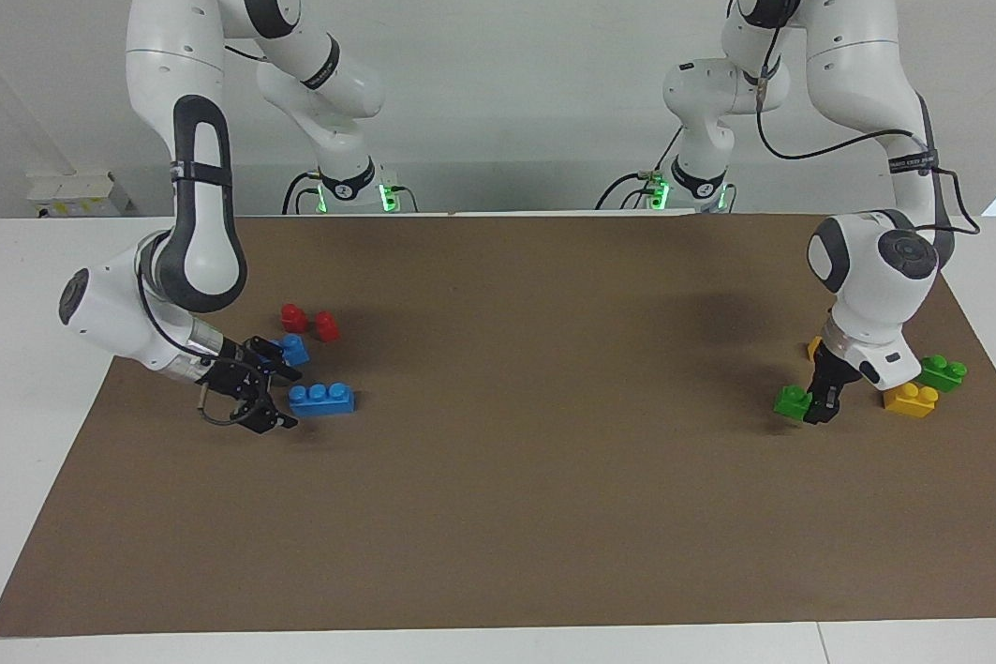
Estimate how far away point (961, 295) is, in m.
1.144
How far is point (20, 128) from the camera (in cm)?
168.9
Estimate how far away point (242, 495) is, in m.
0.880
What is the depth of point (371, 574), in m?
0.820
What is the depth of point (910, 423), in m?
0.971
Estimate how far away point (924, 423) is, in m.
0.971
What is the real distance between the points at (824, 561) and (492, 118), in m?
1.459
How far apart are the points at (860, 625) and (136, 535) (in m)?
1.038
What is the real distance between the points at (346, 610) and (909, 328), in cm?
108.7
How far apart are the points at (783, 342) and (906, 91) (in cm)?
45.9
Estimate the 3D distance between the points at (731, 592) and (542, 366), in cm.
45.4
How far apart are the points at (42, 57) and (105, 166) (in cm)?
36.4
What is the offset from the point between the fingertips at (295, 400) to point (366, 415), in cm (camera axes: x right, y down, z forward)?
10.8, 2.7, 2.7
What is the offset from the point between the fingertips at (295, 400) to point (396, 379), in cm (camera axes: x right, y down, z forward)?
14.9, -2.9, 6.7
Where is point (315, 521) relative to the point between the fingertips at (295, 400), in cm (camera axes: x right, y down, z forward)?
6.1, 17.0, -7.8
